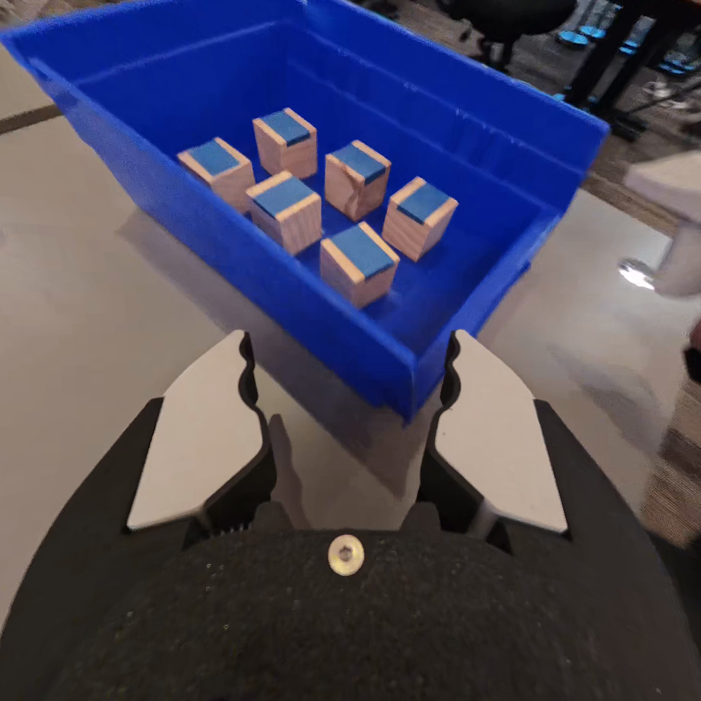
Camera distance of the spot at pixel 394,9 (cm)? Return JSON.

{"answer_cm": 222.1}

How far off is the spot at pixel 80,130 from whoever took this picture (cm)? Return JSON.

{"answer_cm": 18.5}

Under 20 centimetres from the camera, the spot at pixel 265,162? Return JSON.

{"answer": false}

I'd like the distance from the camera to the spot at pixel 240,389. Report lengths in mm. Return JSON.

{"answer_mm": 90}

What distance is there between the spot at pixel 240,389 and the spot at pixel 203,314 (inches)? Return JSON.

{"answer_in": 5.8}

